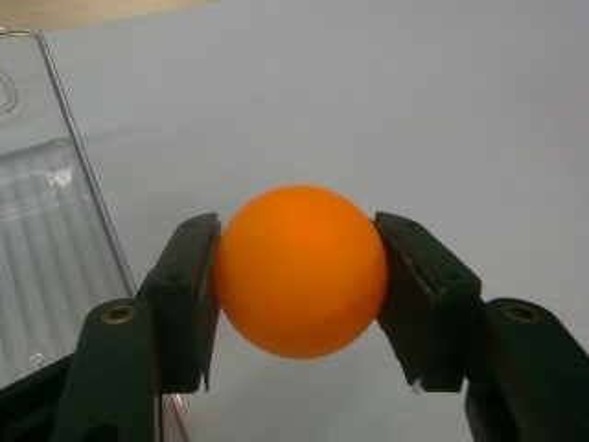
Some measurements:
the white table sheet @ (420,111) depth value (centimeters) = 31.4
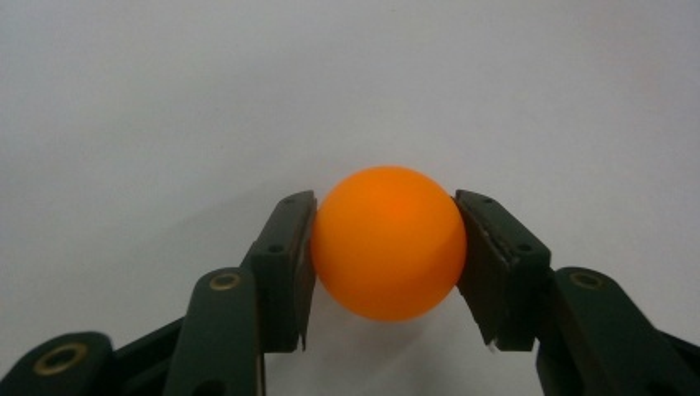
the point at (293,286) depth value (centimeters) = 7.1
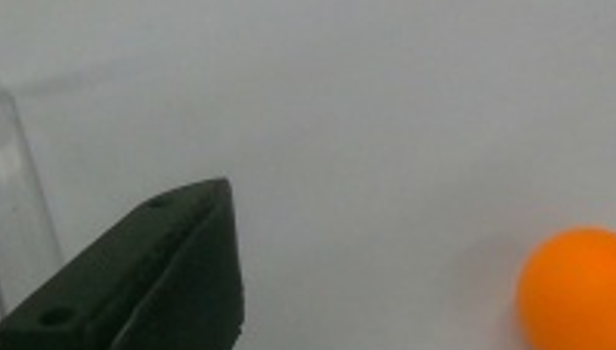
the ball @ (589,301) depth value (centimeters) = 16.1
